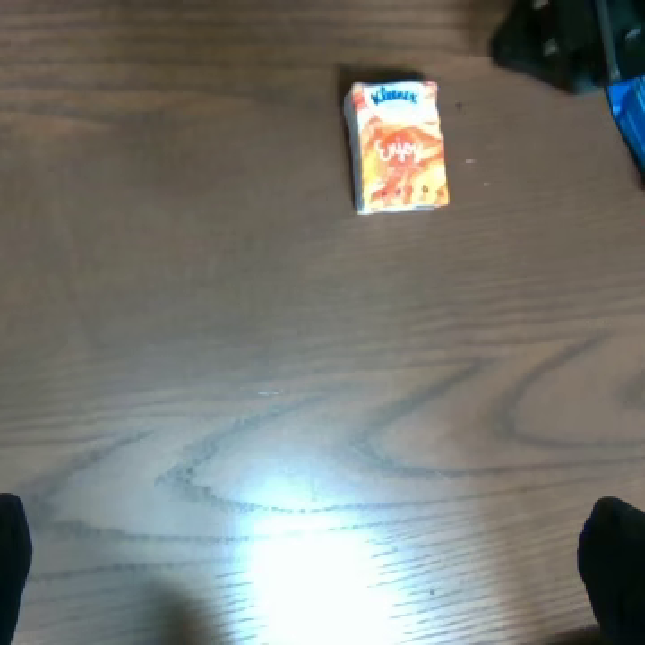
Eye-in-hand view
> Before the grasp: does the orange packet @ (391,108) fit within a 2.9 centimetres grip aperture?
No
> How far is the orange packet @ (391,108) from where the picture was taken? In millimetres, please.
I'd say 338 millimetres.
